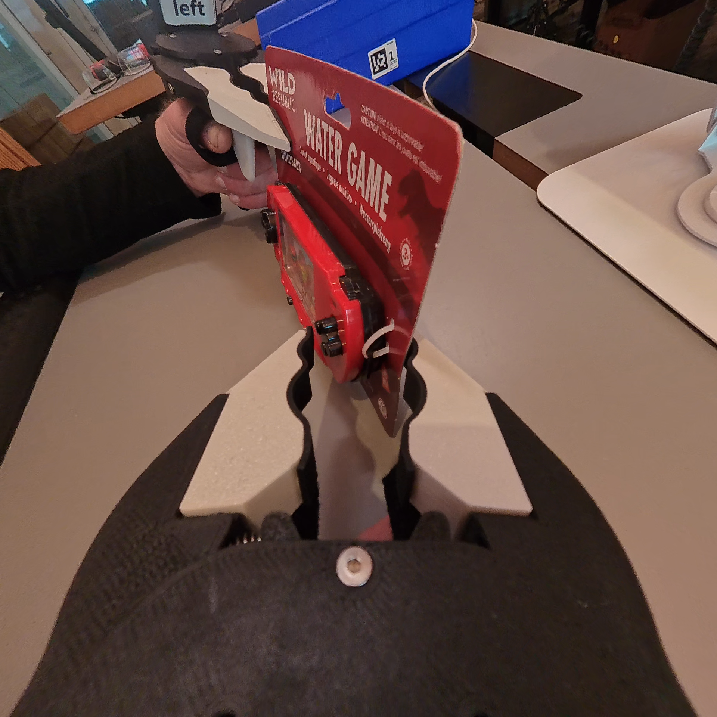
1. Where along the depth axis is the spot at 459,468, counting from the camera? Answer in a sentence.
It's about 7.0 cm away.
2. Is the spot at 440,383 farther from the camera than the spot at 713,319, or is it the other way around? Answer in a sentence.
The spot at 713,319 is the more distant one.
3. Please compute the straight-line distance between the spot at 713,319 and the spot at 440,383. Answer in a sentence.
That's roughly 17.3 cm.
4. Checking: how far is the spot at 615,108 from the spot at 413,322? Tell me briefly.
roughly 35.1 cm
